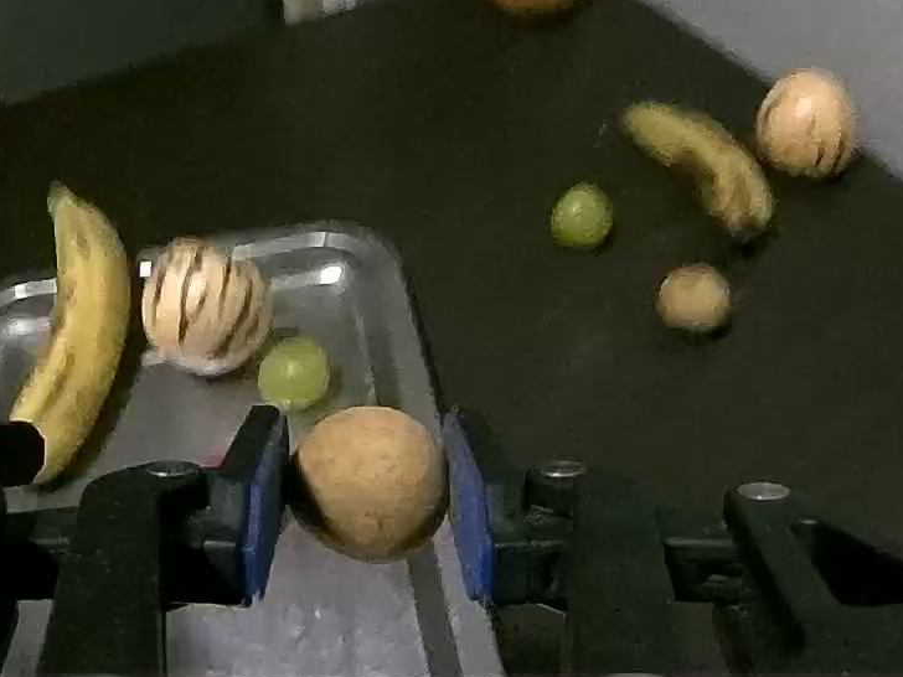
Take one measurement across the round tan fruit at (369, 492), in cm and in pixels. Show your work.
Physical span ≈ 2.4 cm
Opposite edges: (369, 406), (369, 562)
Apparent span = 562 − 406 = 156 px
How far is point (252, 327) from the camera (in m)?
0.363
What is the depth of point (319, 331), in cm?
39.3
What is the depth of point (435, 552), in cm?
28.8
